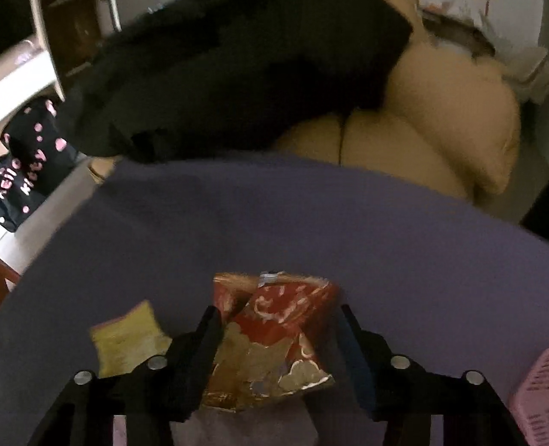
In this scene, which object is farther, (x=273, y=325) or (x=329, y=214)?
(x=329, y=214)

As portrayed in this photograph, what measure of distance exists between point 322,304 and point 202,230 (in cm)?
11.2

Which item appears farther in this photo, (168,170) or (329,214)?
(168,170)

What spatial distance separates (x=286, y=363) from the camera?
10.2cm

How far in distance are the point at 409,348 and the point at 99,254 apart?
0.815ft

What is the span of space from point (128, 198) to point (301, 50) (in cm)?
28.4

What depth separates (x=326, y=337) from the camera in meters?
0.137

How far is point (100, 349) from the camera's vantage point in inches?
4.74

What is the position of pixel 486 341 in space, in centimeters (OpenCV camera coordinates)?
(13.7, 7.2, 11.7)

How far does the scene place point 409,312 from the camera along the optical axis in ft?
0.461

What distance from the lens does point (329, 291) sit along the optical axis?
0.144 meters

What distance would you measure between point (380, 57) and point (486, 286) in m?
0.364

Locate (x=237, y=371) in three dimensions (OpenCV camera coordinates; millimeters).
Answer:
(-16, 65, 102)

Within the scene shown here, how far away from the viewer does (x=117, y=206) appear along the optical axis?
9.40 inches

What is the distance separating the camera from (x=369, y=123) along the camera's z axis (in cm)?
37.3

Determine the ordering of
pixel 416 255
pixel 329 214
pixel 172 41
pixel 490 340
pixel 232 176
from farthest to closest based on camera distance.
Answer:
pixel 172 41 > pixel 232 176 > pixel 329 214 > pixel 416 255 > pixel 490 340

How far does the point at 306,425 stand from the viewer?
0.330 feet

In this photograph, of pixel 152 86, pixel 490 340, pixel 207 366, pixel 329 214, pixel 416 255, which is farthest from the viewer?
pixel 152 86

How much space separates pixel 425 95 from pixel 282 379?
0.370 metres

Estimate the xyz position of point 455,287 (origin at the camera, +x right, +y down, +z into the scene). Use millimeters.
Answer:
(124, 41, 147)

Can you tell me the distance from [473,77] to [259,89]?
0.898ft

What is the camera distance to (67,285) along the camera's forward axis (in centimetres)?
17.7

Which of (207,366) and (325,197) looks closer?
(207,366)
